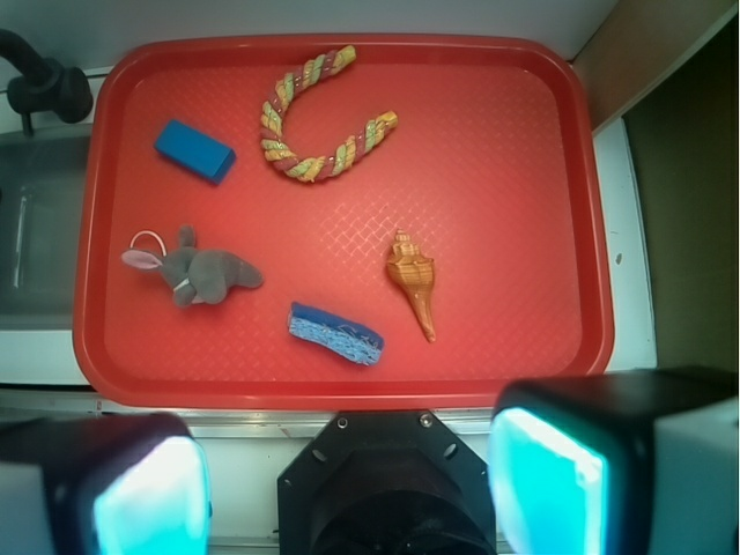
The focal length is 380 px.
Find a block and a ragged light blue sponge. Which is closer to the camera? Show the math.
Block: at (194, 149), depth ≈ 29.7 cm
Ragged light blue sponge: at (335, 334), depth ≈ 26.5 cm
Comparison: 26.5 < 29.7
Answer: ragged light blue sponge
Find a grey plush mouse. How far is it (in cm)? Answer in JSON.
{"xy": [201, 273], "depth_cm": 26.0}
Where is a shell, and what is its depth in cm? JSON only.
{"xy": [413, 281], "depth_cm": 27.7}
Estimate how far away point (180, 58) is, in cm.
31.2
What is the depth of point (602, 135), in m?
0.32
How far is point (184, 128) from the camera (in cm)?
29.9
